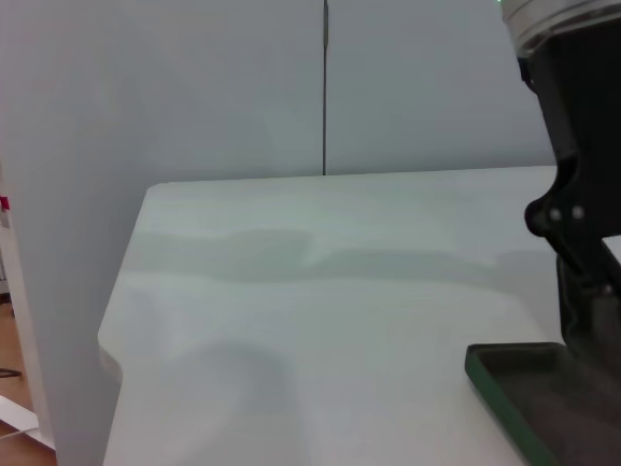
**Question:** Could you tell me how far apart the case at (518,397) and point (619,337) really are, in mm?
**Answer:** Approximately 66 millimetres.

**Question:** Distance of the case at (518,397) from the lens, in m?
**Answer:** Around 0.382 metres.

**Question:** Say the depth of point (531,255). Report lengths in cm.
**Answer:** That's 62.3 centimetres.

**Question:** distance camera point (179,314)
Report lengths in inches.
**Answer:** Estimated at 19.3 inches.

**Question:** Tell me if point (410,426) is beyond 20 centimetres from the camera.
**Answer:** yes

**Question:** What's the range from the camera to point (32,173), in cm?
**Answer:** The camera is 77.9 centimetres from point (32,173).

